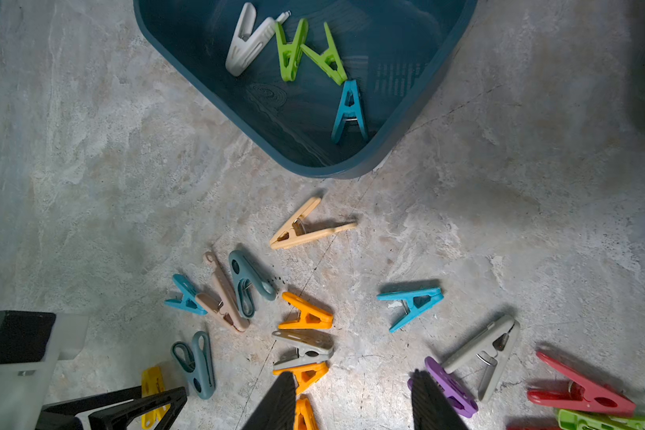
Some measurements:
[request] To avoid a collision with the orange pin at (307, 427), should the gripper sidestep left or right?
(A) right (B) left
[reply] (A)
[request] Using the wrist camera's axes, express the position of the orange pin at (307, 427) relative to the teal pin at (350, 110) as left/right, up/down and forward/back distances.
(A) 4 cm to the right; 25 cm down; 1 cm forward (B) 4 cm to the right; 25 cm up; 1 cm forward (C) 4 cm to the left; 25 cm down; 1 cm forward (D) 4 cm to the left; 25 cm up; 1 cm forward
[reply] (C)
